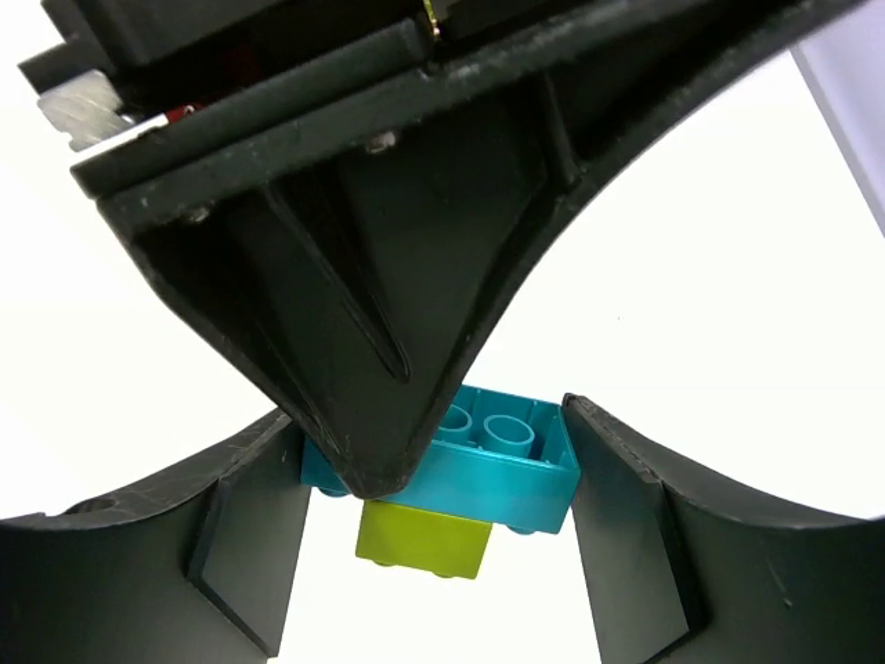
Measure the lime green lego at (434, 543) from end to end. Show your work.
Physical span ≈ 3.1 cm
Edges: (359, 528), (483, 553)
Apparent span = √((483 − 359)² + (553 − 528)²) = 126 px
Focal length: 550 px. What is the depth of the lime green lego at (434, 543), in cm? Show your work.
Depth = focal length × physical span ÷ apparent span = 550 × 3.1 ÷ 126 = 13.5 cm
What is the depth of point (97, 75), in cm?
6.0
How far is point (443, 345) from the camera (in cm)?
10.0
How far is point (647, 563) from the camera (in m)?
0.080
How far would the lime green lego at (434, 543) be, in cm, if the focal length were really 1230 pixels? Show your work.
Depth = focal length × physical span ÷ apparent span = 1230 × 3.1 ÷ 126 = 30.3 cm
